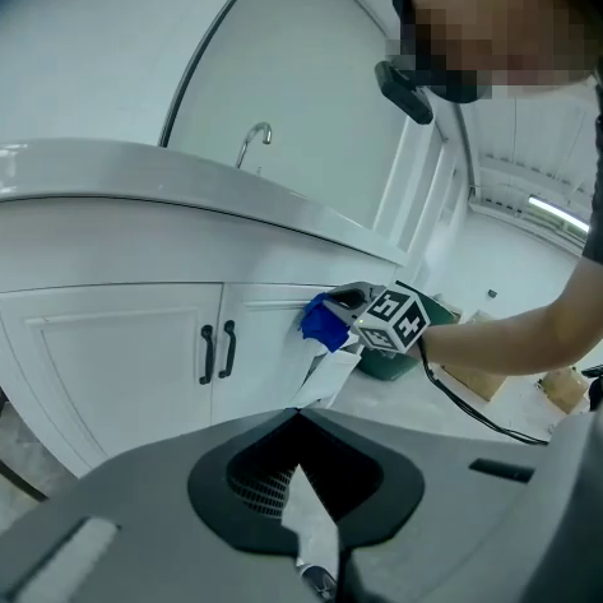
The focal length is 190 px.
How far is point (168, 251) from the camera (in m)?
0.195
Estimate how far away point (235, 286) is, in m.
0.280
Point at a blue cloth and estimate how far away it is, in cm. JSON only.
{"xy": [320, 325], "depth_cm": 40.7}
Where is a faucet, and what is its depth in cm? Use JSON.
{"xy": [267, 139], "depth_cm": 41.7}
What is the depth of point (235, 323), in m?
0.312
